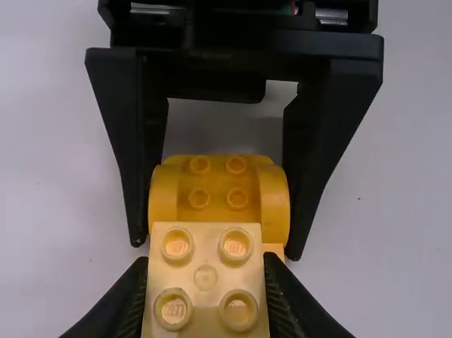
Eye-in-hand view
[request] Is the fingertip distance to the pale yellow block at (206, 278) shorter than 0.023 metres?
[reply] yep
